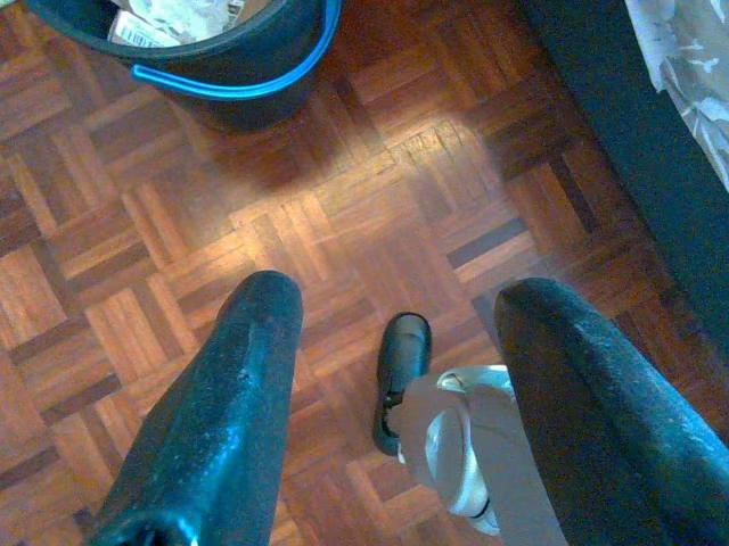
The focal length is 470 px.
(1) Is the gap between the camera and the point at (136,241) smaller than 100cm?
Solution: Yes
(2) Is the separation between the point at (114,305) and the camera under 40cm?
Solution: No
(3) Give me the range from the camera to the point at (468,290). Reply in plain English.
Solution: The camera is 66.6cm from the point at (468,290).
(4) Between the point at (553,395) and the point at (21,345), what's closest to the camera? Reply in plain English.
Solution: The point at (553,395), by the look of it.
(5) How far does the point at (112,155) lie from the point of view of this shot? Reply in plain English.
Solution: Looks like 66.0cm.
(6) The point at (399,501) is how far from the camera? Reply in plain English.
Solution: The camera is 65.7cm from the point at (399,501).
